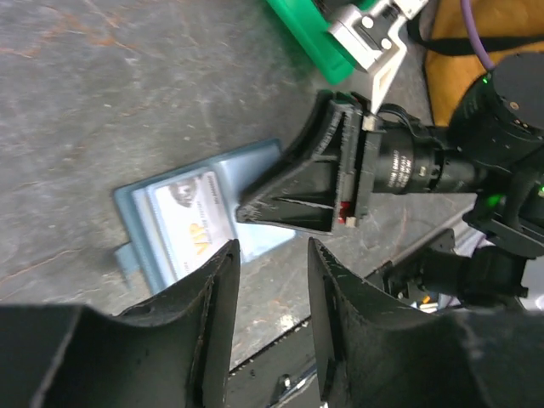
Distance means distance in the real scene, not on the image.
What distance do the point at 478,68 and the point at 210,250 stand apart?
433 mm

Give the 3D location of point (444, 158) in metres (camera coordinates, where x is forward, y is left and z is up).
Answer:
(0.253, -0.128, 0.035)

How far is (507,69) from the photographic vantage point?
7.68 inches

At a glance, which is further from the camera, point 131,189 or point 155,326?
point 131,189

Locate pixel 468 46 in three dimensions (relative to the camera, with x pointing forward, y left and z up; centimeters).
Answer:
(43.6, -25.4, 21.0)

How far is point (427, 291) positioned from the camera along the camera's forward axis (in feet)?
1.642

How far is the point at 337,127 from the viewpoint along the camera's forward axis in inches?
9.27

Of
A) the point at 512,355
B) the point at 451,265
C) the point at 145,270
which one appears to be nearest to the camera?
the point at 512,355

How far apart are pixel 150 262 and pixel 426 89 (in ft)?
1.533

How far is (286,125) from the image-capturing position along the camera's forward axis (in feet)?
1.118

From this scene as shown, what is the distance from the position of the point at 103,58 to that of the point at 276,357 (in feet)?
1.032

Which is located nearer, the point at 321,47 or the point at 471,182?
the point at 471,182

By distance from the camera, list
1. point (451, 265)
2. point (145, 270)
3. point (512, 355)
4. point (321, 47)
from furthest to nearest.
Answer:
point (451, 265)
point (321, 47)
point (145, 270)
point (512, 355)

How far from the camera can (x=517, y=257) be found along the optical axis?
0.401m

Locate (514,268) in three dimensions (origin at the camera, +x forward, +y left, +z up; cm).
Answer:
(39.7, -28.6, -7.6)

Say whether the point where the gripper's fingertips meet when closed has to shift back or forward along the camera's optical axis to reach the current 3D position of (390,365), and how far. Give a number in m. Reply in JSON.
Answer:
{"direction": "back", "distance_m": 0.097}

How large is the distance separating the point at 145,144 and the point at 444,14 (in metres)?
0.491

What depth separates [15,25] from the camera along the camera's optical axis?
0.204 meters

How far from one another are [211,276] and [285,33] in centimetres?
30.5

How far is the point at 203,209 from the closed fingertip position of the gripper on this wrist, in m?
0.141

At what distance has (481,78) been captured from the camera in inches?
8.10

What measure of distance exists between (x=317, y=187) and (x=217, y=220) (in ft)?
0.296

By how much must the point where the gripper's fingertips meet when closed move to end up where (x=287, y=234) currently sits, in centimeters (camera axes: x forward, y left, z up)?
(19.5, -1.3, -1.0)

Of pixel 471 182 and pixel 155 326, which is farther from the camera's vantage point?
pixel 471 182

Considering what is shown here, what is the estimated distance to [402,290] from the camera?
18.61 inches

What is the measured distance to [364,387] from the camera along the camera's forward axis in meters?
0.063

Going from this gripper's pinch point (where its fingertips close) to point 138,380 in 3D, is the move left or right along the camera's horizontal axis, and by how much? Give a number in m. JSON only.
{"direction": "left", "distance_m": 0.019}
